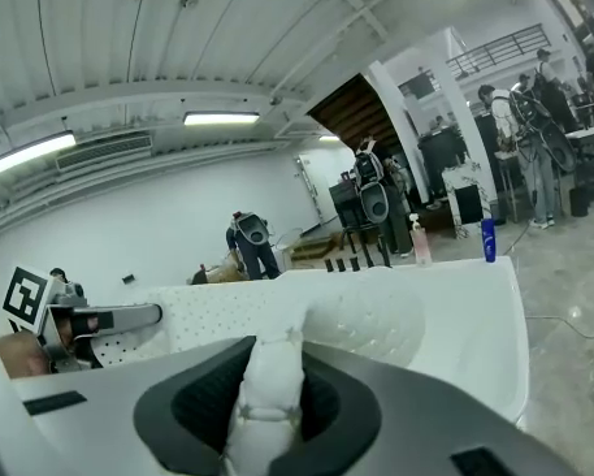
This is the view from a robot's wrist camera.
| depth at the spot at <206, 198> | 3.23m. |
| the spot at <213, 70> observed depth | 1.75m. |
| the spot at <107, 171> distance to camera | 1.83m. |
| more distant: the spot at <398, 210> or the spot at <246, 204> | The spot at <246, 204>. |
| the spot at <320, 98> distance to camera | 3.07m. |
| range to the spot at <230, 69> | 1.86m. |
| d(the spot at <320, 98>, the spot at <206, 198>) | 2.69m. |
